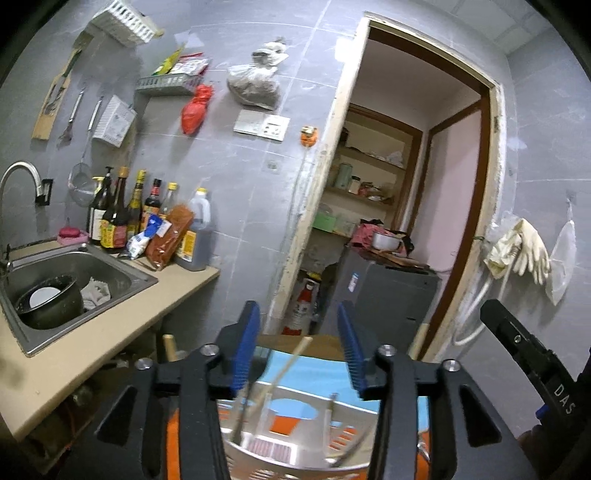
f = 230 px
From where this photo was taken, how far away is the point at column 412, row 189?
Relative to the camera, the point at column 412, row 189 sits at a depth of 70.2 inches.
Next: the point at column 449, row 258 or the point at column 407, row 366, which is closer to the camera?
The point at column 449, row 258 and the point at column 407, row 366 differ in depth, and the closer of them is the point at column 407, row 366.
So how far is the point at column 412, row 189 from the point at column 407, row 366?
A string stretched from the point at column 412, row 189 to the point at column 407, row 366 would measure 81.0 inches.
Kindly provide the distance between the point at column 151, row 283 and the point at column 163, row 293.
As the crow flies, the point at column 151, row 283 to the point at column 163, row 293 is 2.1 inches.
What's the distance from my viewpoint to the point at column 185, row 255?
The point at column 185, row 255 lies at roughly 24.9 inches from the camera.
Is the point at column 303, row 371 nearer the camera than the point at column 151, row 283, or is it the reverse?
Of the point at column 303, row 371 and the point at column 151, row 283, nearest the camera position is the point at column 303, row 371.
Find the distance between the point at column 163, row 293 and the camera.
The picture puts the point at column 163, row 293 at a depth of 18.3 inches.
